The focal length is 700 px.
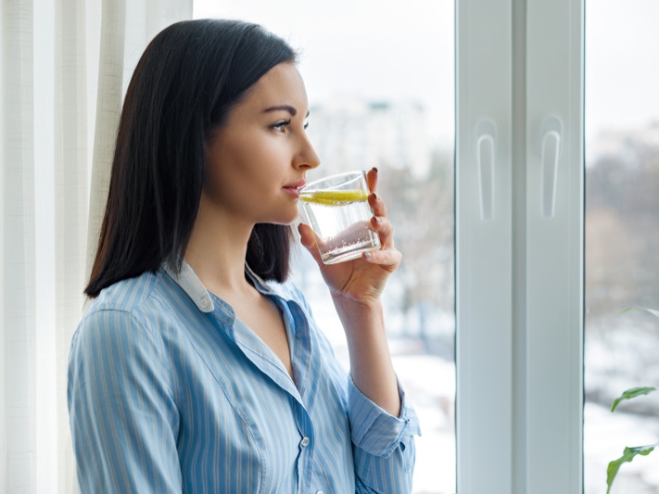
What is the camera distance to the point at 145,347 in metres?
0.86

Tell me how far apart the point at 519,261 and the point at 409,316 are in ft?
0.87

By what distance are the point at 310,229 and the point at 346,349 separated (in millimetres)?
529

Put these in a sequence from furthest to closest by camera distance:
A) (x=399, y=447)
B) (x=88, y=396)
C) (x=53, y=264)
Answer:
1. (x=53, y=264)
2. (x=399, y=447)
3. (x=88, y=396)

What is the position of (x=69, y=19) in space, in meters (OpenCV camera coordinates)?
(-0.49, -0.43, 1.33)

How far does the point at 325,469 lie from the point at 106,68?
2.65ft

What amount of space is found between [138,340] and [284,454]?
9.8 inches

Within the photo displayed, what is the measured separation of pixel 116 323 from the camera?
0.85 meters

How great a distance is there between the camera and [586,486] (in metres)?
1.38

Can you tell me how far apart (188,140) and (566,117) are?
75 centimetres

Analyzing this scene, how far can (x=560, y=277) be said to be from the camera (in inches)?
52.9

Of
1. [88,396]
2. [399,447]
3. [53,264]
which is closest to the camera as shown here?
[88,396]

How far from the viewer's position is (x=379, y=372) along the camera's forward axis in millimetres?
1138

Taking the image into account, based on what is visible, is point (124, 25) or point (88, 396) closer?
point (88, 396)

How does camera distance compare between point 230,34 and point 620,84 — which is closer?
point 230,34

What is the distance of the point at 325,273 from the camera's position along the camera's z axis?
1.18 metres

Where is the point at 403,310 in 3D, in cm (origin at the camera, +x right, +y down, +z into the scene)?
(16, 13, 150)

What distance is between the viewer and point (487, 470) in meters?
1.40

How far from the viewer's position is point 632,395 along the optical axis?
1.09 metres

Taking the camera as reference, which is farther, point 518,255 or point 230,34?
point 518,255

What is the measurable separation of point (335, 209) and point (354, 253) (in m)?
0.09

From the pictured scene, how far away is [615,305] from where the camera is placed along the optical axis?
1.37 m

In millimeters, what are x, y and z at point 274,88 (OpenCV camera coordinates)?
(-76, -221, 985)
